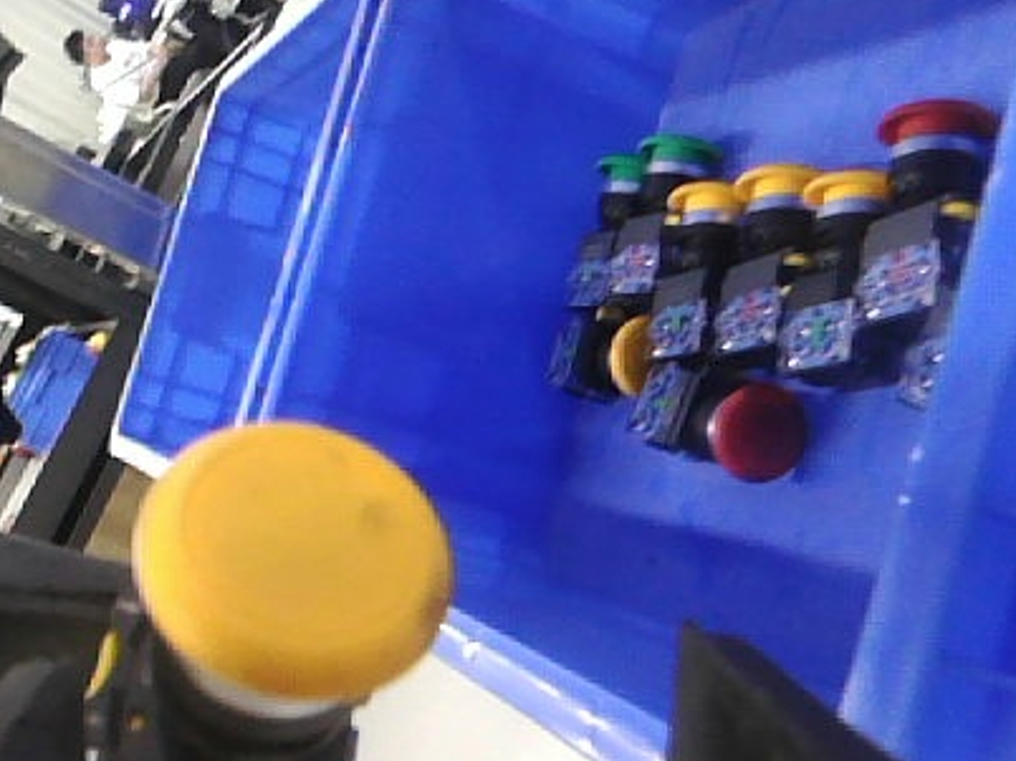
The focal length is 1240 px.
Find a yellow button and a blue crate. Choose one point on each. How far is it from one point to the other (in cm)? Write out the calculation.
Yellow button: at (294, 567), depth: about 14.8 cm
Blue crate: at (284, 104), depth: about 103.6 cm
Gap across the image: about 26.9 cm
Depth gap = 103.6 - 14.8 = 88.8 cm
Total distance = sqrt(gap across the image^2 + depth gap^2) = sqrt(26.9^2 + 88.8^2) = 92.8 cm
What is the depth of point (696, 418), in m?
0.51
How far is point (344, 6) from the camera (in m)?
0.77
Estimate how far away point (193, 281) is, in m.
1.07
